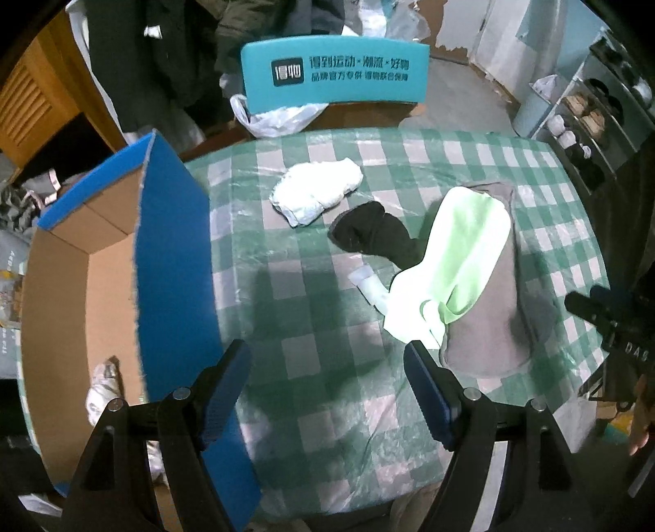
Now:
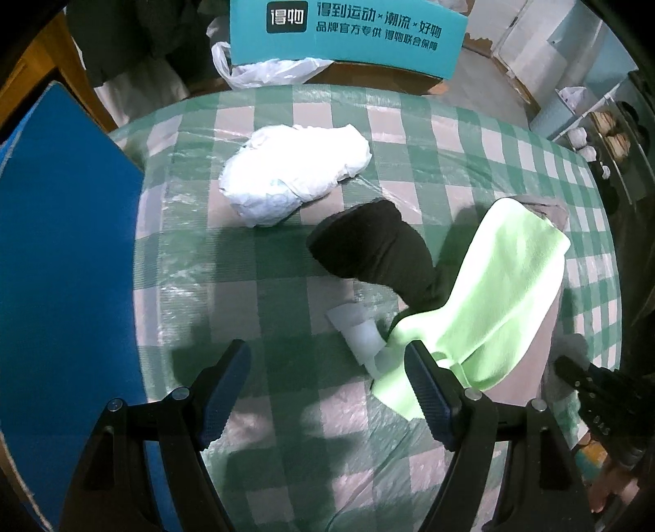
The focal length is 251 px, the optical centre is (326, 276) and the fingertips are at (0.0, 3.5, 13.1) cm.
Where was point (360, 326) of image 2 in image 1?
[369, 280]
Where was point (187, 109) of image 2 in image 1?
[234, 153]
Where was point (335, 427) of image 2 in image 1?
[362, 355]
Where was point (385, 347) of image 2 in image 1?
[388, 293]
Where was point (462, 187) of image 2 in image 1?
[432, 187]
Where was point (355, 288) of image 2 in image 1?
[364, 259]
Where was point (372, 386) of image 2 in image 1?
[384, 323]
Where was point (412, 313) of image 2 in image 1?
[402, 271]
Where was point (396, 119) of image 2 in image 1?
[378, 148]
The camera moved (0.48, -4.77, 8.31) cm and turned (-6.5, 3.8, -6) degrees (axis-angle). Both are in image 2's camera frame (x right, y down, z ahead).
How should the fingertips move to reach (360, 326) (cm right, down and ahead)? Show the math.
Match in image 1: (369, 280)
Lens distortion: small
With the camera's turn undone = (369, 280) rotated by (6.5, -3.8, 6) degrees = (353, 255)
Shift in y = 255 − 326 = -71 px
Pixels from centre = 255 − 276 = -21 px
Depth = (focal length × move down − pixels from centre × move ahead) ÷ shift = (251 × (-4.77) − (-21) × 8.31) ÷ (-71) = (-1197.27 − (-174.51)) ÷ (-71) = -1022.76 ÷ (-71) = 14.4 cm
Right of the camera = (x − centre x) × depth ÷ focal length = (360 − 326) × 14.4 ÷ 251 = 2.0 cm
Down from the camera = (y − centre y) × depth ÷ focal length = (326 − 276) × 14.4 ÷ 251 = 2.9 cm
From the fingertips = (right, down, depth) − fingertips = (2.0, 2.9, 14.4) − (0.0, 3.5, 13.1) = (2.0, -0.6, 1.3) cm
Between the fingers? maybe
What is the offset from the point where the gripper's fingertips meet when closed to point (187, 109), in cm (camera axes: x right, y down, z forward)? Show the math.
Match in image 1: (234, 153)
Lens distortion: too large to triangulate
Depth ≈ 14.6 cm
Right of the camera ≈ -11.1 cm
Down from the camera ≈ -13.4 cm
From the fingertips = (right, down, depth) − fingertips = (-11.1, -13.4, 14.6) − (0.0, 3.5, 13.1) = (-11.1, -16.9, 1.5) cm
Between the fingers? no
